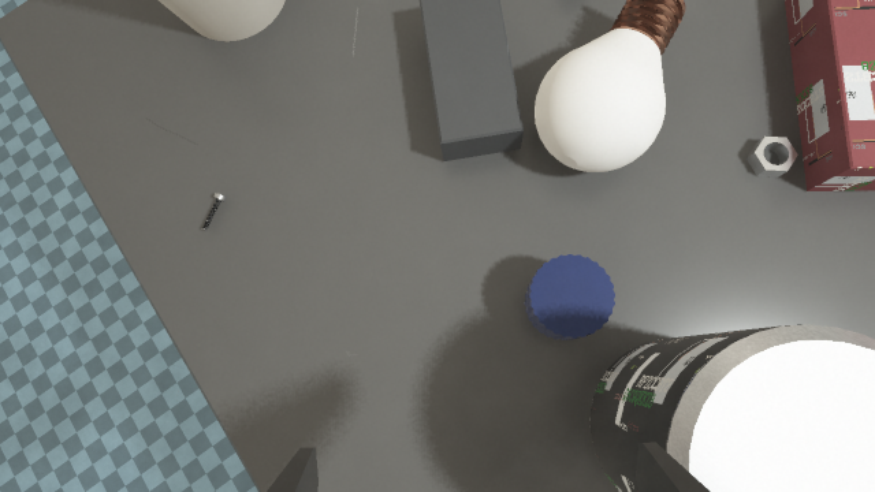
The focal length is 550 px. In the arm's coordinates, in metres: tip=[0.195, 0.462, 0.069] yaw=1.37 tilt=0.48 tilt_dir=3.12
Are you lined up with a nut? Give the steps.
Nut: pixel (777, 146)
Spot straight below the gripper: (482, 408)
Offset right in the picture ≈ 0.137 m
Offset up in the picture ≈ 0.115 m
Picture right, in the arm's axes = (cos(yaw), sin(yaw)) = (cos(1.37), sin(1.37)) = (0.199, 0.980)
Picture up, in the arm's axes = (-sin(yaw), cos(yaw)) = (-0.980, 0.199)
Move = offset right × picture right + offset up × picture up = 0.137 × (0.199, 0.980) + 0.115 × (-0.980, 0.199) = (-0.085, 0.157) m
Target = tip + move = (0.195, 0.462) + (-0.085, 0.157) = (0.110, 0.619) m
Distance to move = √((-0.085)² + 0.157²) = 0.179 m
Lined up (within 0.02 m)? 0.179 ≥ 0.02, so no
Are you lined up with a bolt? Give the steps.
Bolt: pixel (213, 209)
Spot straight below the gripper: (482, 408)
Offset right in the picture ≈ -0.130 m
Offset up in the picture ≈ 0.095 m
Picture right, in the arm's axes = (cos(yaw), sin(yaw)) = (cos(1.37), sin(1.37)) = (0.199, 0.980)
Picture up, in the arm's axes = (-sin(yaw), cos(yaw)) = (-0.980, 0.199)
Move = offset right × picture right + offset up × picture up = -0.130 × (0.199, 0.980) + 0.095 × (-0.980, 0.199) = (-0.119, -0.108) m
Target = tip + move = (0.195, 0.462) + (-0.119, -0.108) = (0.076, 0.354) m
Distance to move = √((-0.119)² + (-0.108)²) = 0.161 m
Lined up (within 0.02 m)? 0.161 ≥ 0.02, so no
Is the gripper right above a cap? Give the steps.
Cap: pixel (569, 297)
Spot straight below the gripper: (482, 408)
Offset right in the picture ≈ 0.036 m
Offset up in the picture ≈ 0.045 m
Picture right, in the arm's axes = (cos(yaw), sin(yaw)) = (cos(1.37), sin(1.37)) = (0.199, 0.980)
Picture up, in the arm's axes = (-sin(yaw), cos(yaw)) = (-0.980, 0.199)
Move = offset right × picture right + offset up × picture up = 0.036 × (0.199, 0.980) + 0.045 × (-0.980, 0.199) = (-0.037, 0.044) m
Target = tip + move = (0.195, 0.462) + (-0.037, 0.044) = (0.158, 0.506) m
Distance to move = √((-0.037)² + 0.044²) = 0.057 m
Lined up (within 0.02 m)? 0.057 ≥ 0.02, so no
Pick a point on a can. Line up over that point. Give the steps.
Can: pixel (745, 409)
Spot straight below the gripper: (482, 408)
Offset right in the picture ≈ 0.064 m
Offset up in the picture ≈ 0.009 m
Picture right, in the arm's axes = (cos(yaw), sin(yaw)) = (cos(1.37), sin(1.37)) = (0.199, 0.980)
Picture up, in the arm's axes = (-sin(yaw), cos(yaw)) = (-0.980, 0.199)
Move = offset right × picture right + offset up × picture up = 0.064 × (0.199, 0.980) + 0.009 × (-0.980, 0.199) = (0.004, 0.065) m
Target = tip + move = (0.195, 0.462) + (0.004, 0.065) = (0.199, 0.527) m
Distance to move = √(0.004² + 0.065²) = 0.065 m
Lined up already (within 0.02 m)? 0.065 ≥ 0.02, so no
